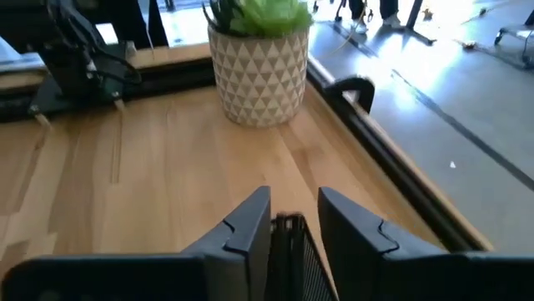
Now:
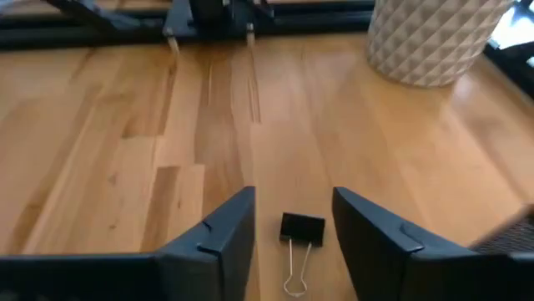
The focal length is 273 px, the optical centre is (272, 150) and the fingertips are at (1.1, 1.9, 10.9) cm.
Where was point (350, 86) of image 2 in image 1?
[206, 136]
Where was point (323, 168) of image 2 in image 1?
[168, 218]
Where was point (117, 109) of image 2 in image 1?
out of view
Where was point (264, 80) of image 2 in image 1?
[128, 140]
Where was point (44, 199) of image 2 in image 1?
out of view
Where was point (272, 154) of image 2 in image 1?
[124, 211]
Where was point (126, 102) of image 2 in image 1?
out of view
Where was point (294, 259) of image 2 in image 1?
out of view
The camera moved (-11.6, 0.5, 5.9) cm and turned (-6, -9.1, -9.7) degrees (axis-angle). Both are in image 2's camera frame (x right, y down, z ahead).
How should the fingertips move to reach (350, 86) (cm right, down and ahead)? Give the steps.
Same point in image 1: (206, 136)
Lens distortion: small
Corrected for the turn = (206, 136) rotated by (6, 9.1, 9.7) degrees = (255, 101)
Shift in x = 255 − 350 = -95 px
Pixels from centre = 255 − 272 = -17 px
Depth = (focal length × move right − pixels from centre × move ahead) / shift = (273 × (-11.6) − (-17) × 5.9) / (-95) = (-3166.8 − (-100.3)) / (-95) = -3066.5 / (-95) = 32.3 cm
Right of the camera ≈ 9.4 cm
Down from the camera ≈ -7.6 cm
From the fingertips = (right, down, depth) − fingertips = (9.4, -7.6, 32.3) − (1.1, 1.9, 10.9) = (8.3, -9.5, 21.4) cm
Between the fingers? no
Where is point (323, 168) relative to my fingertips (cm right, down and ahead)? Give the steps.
Same point in image 1: (168, 218)
Lens distortion: small
Corrected for the turn = (168, 218) rotated by (6, 9.1, 9.7) degrees = (209, 172)
Shift in x = 209 − 323 = -114 px
Pixels from centre = 209 − 272 = -63 px
Depth = (focal length × move right − pixels from centre × move ahead) / shift = (273 × (-11.6) − (-63) × 5.9) / (-114) = (-3166.8 − (-371.7)) / (-114) = -2795.1 / (-114) = 24.5 cm
Right of the camera = (x − centre x) × depth / focal length = (323 − 272) × 24.5 / 273 = 4.6 cm
Down from the camera = (y − centre y) × depth / focal length = (168 − 150) × 24.5 / 273 = 1.6 cm
From the fingertips = (right, down, depth) − fingertips = (4.6, 1.6, 24.5) − (1.1, 1.9, 10.9) = (3.5, -0.3, 13.6) cm
Between the fingers? no
